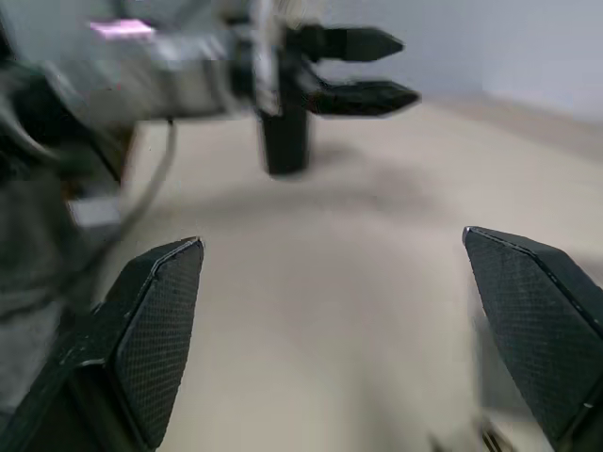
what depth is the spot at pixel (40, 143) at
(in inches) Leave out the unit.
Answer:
11.4
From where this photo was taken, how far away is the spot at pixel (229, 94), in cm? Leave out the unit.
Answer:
30.0
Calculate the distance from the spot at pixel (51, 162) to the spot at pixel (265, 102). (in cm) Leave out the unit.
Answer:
18.4
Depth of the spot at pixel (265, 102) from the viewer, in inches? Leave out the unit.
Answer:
11.7
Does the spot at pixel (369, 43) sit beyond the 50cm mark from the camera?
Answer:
No.
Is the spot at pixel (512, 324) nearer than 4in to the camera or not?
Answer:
Yes.
